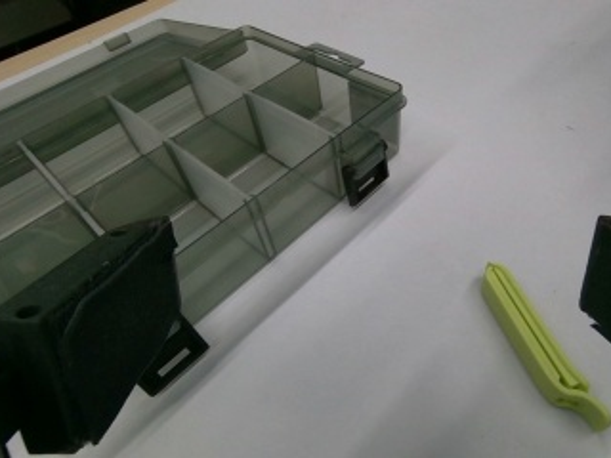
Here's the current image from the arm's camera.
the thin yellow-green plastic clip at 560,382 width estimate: 1.3 cm
